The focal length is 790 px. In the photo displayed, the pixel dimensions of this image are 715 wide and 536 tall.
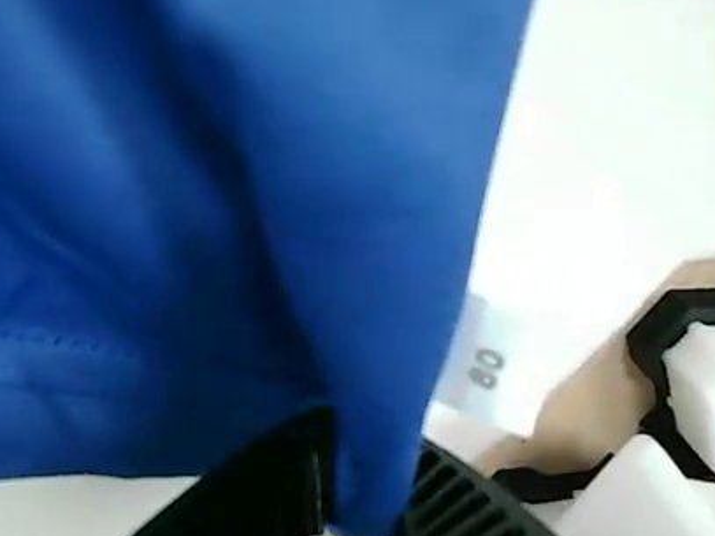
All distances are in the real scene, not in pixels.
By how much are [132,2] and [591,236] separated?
0.086 m

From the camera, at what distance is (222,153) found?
113 mm

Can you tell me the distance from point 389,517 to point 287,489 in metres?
0.017

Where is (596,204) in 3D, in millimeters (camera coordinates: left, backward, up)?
(-42, -140, 11)

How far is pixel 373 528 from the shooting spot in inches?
4.64

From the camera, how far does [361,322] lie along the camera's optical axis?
0.402ft

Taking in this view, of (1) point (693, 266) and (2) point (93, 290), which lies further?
(1) point (693, 266)

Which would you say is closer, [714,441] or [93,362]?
[93,362]

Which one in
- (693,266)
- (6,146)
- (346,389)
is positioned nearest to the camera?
(6,146)

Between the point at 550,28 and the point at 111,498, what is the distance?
11.1cm

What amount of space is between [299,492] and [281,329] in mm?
28

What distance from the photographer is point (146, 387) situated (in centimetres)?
12.7

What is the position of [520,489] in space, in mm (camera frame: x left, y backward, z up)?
(-37, -176, -50)

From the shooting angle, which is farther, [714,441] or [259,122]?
[714,441]

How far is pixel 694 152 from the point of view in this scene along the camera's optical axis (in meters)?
0.140

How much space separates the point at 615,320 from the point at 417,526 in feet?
0.239

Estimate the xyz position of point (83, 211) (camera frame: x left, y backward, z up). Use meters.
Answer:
(0.037, -0.111, 0.008)

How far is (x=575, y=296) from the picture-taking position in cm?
15.0

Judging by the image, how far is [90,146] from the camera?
10.7 cm

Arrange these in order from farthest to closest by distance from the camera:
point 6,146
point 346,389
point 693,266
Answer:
point 693,266, point 346,389, point 6,146

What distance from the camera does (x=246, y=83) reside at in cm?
10.5

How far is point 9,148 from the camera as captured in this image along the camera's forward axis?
0.347 ft

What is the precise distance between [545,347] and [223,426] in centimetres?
6.5
